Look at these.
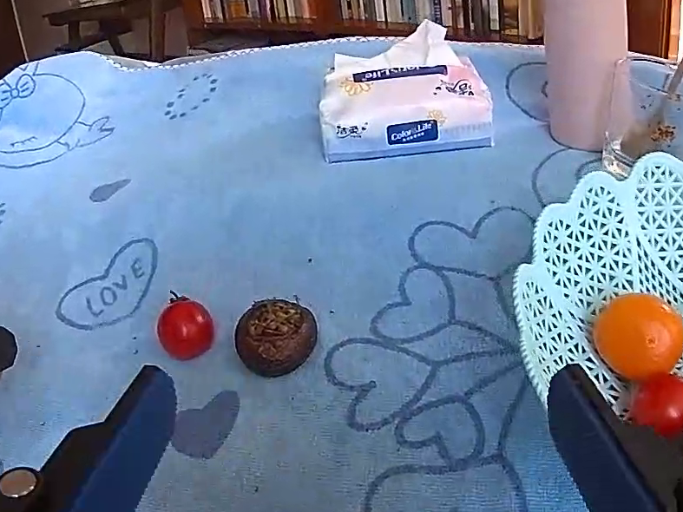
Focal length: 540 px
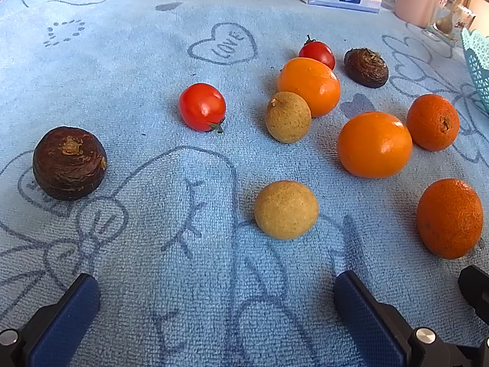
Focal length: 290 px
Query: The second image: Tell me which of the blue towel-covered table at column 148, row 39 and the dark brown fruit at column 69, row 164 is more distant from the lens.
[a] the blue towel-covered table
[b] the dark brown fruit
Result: a
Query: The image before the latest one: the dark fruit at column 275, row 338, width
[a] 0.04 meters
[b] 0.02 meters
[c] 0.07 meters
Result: a
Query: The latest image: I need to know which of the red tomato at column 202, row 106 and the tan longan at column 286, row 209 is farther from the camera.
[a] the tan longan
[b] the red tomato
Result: b
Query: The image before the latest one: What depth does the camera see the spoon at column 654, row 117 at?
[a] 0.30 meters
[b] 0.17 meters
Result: a
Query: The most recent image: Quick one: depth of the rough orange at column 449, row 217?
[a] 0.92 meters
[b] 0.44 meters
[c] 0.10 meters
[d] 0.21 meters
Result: c
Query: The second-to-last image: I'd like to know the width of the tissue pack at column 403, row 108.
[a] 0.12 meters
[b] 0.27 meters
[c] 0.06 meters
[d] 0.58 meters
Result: a
